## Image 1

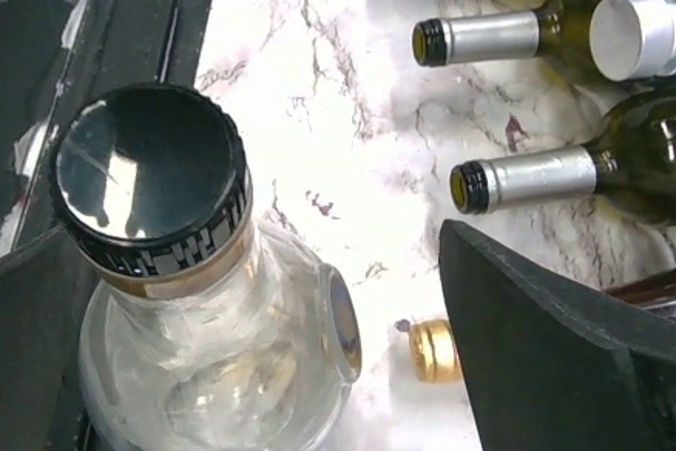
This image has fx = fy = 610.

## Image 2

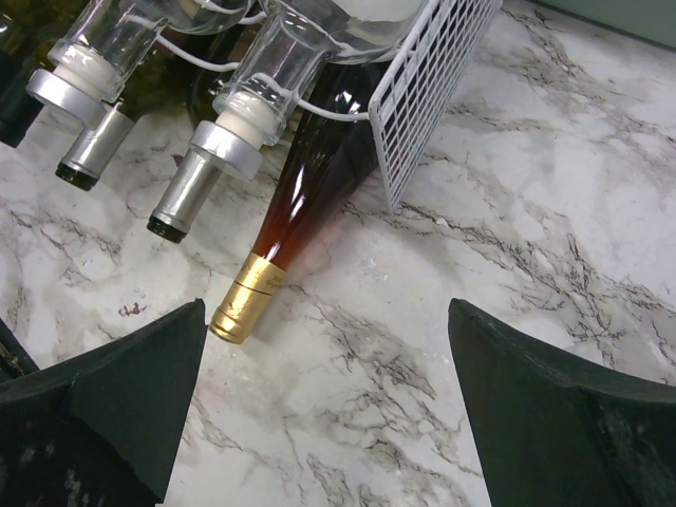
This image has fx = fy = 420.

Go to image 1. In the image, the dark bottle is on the right.
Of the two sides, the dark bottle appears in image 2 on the left.
